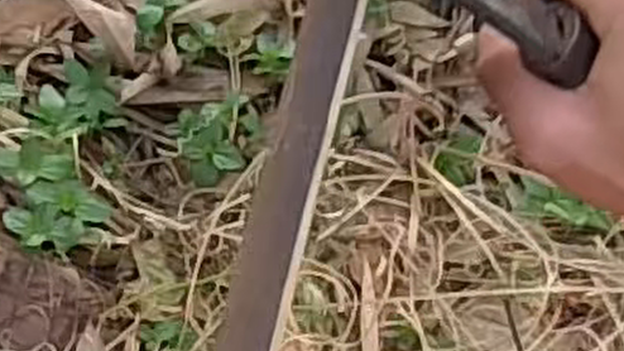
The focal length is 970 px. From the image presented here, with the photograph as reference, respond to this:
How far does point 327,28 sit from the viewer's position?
31.4 cm

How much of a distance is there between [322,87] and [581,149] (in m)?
0.098

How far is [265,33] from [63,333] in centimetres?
36.3

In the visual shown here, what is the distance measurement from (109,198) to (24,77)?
0.161 m

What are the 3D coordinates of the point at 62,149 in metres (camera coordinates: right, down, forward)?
(-0.204, -0.022, 0.780)

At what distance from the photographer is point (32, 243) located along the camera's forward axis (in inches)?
27.81

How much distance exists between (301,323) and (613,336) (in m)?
0.240

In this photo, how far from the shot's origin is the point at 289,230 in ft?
0.981

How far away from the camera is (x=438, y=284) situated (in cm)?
84.3

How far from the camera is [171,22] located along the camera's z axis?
892 millimetres

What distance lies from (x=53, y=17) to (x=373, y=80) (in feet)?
1.022

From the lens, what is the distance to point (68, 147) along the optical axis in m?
0.781

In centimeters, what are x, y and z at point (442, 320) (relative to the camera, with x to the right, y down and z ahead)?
(10.5, 11.9, 81.4)

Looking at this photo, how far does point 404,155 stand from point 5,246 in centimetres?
36.1

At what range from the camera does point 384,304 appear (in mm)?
811

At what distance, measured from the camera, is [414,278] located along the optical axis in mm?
833

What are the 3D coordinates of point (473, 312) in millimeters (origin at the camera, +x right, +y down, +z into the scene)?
(128, 111, 811)

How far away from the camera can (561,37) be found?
13.90 inches
